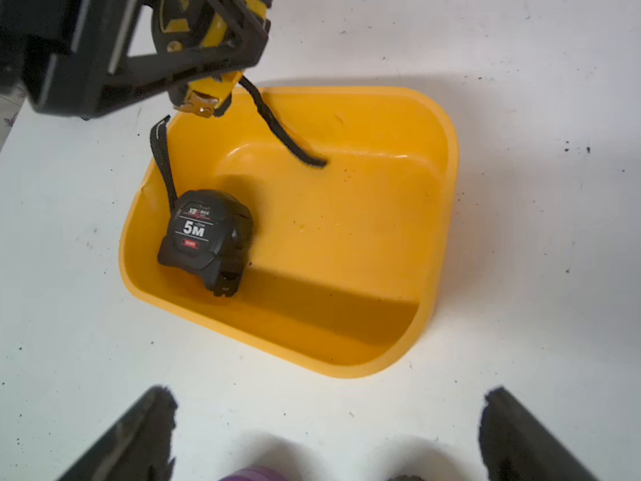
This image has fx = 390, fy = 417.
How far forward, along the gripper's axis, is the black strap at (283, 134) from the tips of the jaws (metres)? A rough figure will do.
0.24 m.
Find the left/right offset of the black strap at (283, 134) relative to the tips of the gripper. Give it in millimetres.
31 mm left.
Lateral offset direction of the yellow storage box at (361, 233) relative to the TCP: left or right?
Right.
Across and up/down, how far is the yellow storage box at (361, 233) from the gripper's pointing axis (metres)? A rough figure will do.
0.03 m right; 0.07 m down.
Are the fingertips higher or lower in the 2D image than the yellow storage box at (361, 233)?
Lower.
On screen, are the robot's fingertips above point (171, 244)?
No.
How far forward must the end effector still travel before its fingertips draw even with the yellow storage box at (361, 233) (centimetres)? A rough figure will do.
18 cm.
